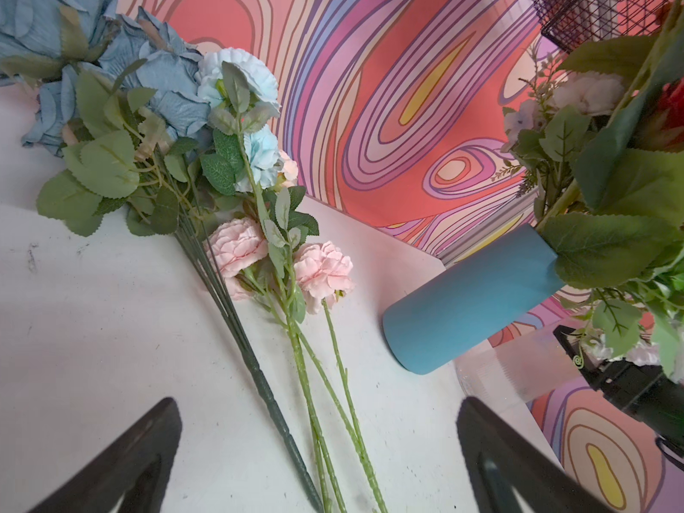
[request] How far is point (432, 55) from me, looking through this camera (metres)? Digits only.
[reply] 0.437
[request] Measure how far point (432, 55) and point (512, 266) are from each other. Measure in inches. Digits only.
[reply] 12.5
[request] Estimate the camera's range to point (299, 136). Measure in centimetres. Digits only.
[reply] 45.3
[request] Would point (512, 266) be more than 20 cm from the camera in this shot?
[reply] yep
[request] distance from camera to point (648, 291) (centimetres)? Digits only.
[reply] 25.4
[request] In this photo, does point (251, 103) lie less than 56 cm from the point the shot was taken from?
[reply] yep
